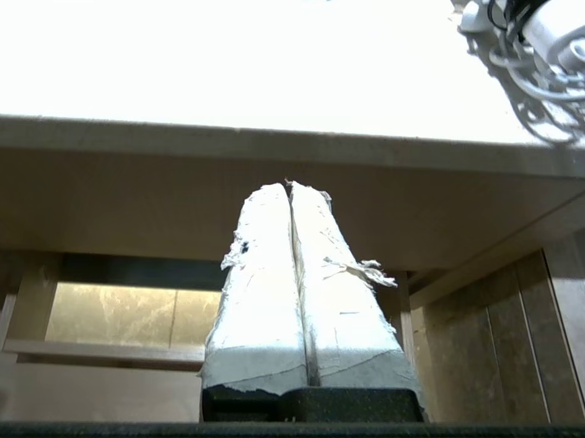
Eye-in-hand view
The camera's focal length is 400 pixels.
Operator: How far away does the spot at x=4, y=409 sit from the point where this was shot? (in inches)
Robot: roughly 24.2in
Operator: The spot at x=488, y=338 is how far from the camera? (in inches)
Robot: roughly 25.1in
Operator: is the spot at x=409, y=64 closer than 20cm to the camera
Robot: no
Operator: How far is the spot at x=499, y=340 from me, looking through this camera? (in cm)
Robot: roughly 61.5cm
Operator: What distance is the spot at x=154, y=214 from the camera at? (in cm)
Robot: roughly 42.5cm
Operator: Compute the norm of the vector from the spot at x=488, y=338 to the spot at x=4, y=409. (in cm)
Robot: roughly 79.1cm
